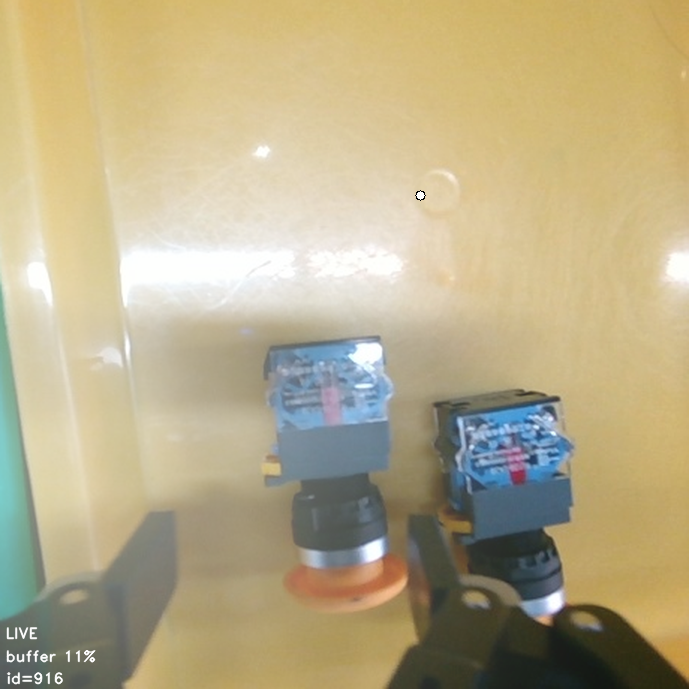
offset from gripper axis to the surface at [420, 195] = Right by 4.1 centimeters, then up by 10.1 centimeters.
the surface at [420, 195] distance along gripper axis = 4.4 centimeters.
